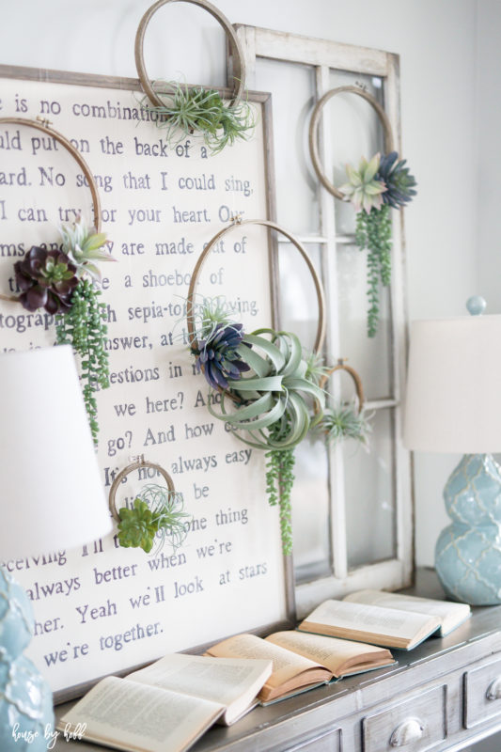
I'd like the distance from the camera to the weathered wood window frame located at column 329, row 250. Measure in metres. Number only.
2.09
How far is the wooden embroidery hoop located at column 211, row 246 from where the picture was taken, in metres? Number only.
1.88
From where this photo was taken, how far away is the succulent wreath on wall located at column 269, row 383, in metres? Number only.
1.88
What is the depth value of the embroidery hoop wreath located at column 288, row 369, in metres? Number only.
1.92
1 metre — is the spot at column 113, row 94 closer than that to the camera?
No
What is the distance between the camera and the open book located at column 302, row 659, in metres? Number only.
1.79
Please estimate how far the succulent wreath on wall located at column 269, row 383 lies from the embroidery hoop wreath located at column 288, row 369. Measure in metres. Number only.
0.05
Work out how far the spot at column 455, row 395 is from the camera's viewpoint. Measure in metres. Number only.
2.02
